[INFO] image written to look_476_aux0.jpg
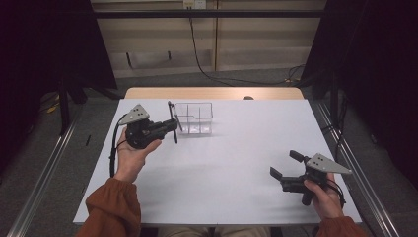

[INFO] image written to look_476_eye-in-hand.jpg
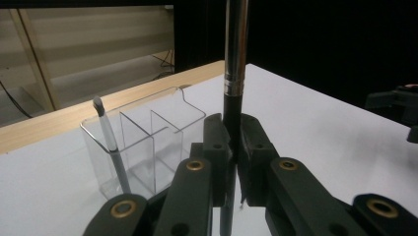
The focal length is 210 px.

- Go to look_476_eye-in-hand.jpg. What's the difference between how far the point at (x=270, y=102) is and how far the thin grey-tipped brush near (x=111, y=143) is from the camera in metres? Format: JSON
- {"result_m": 0.317}
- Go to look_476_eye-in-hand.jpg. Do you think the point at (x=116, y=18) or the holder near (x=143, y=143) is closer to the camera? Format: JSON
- {"result": "holder near (x=143, y=143)"}
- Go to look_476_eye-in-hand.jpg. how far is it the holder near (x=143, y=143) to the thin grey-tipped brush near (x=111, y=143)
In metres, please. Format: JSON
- {"result_m": 0.032}
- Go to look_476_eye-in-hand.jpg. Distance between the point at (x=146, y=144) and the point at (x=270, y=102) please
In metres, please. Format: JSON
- {"result_m": 0.354}
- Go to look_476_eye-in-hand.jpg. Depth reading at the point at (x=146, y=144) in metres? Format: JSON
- {"result_m": 0.203}
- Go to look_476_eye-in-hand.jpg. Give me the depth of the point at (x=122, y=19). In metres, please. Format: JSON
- {"result_m": 1.426}
